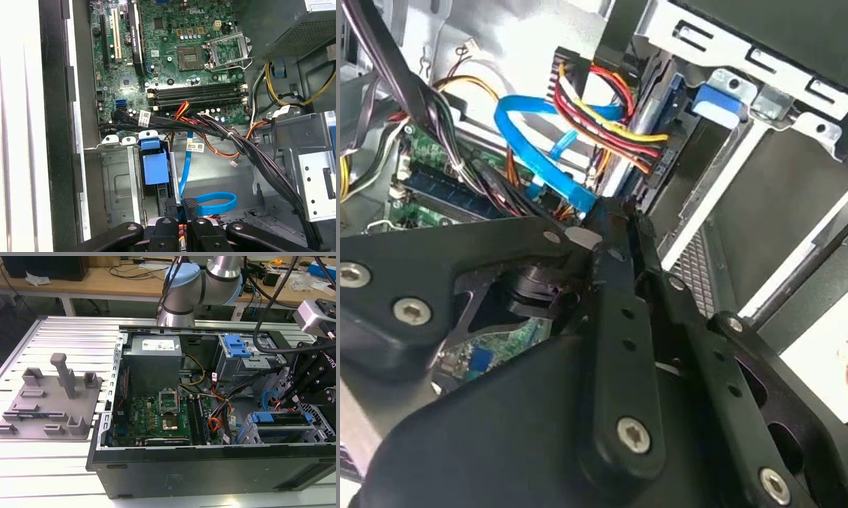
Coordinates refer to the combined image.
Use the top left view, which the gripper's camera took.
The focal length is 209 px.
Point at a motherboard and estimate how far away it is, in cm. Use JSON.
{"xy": [178, 58], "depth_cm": 34.4}
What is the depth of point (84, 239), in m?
0.165
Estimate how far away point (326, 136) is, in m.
0.198
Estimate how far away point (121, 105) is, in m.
0.322
